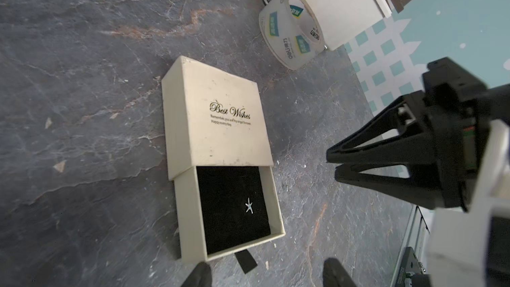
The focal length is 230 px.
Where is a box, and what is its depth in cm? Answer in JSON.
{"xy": [219, 156], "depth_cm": 16.0}
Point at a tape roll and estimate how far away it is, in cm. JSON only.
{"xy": [291, 31], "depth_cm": 31.4}
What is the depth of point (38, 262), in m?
0.108
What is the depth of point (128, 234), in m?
0.137
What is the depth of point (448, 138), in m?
0.144
